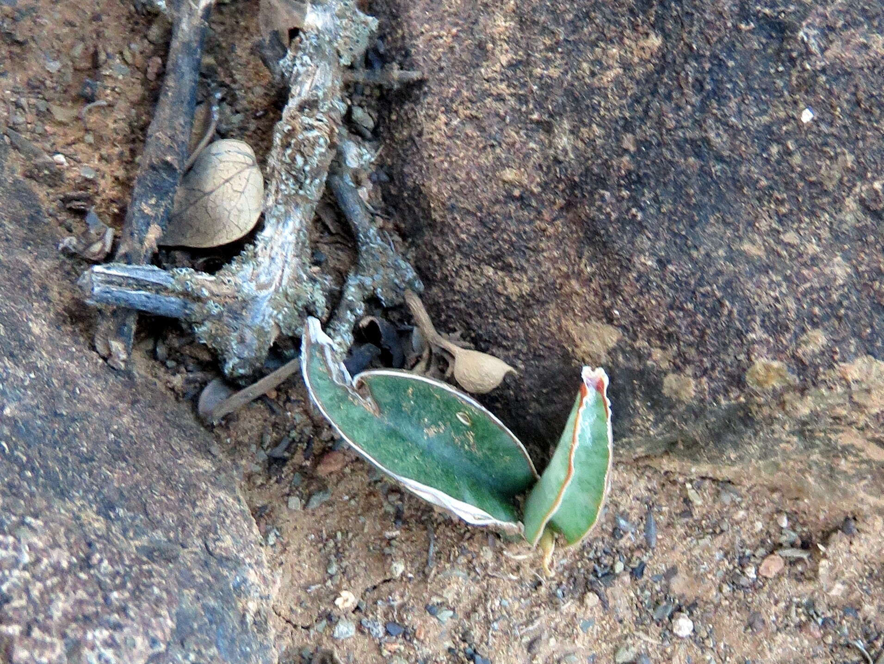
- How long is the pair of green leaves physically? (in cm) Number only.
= 7.5
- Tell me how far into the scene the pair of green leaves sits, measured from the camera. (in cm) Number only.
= 26.3
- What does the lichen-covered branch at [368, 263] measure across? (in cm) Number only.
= 1.4
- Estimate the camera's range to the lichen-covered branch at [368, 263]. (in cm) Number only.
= 28.6
